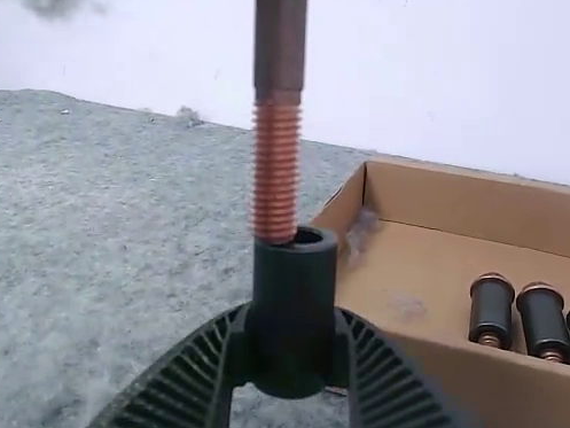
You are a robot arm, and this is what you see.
the surface at 467,379 range from camera:
7.5 inches.
the surface at 467,271 distance to camera:
11.7 inches.
camera proximity the black sleeve located at 291,305 vs the surface at 28,425:
The black sleeve located at 291,305.
depth of the surface at 72,232:
13.5 inches.
the surface at 568,247 vs the surface at 465,123 closest:
The surface at 568,247.
depth reading for the surface at 125,13:
20.8 inches.
